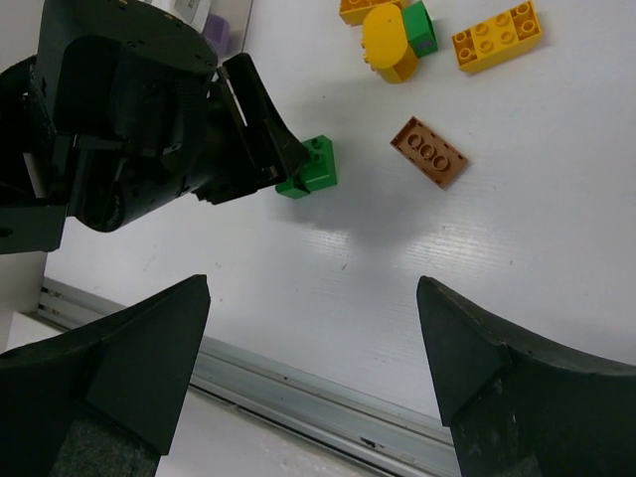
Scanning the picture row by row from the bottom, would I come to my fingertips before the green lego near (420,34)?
yes
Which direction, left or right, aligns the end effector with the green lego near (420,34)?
right
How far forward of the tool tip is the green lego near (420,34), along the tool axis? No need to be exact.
26 centimetres
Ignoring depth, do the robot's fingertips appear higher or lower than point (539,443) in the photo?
higher
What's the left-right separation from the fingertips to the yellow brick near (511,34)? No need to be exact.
right 15 centimetres
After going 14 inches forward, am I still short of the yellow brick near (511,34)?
no
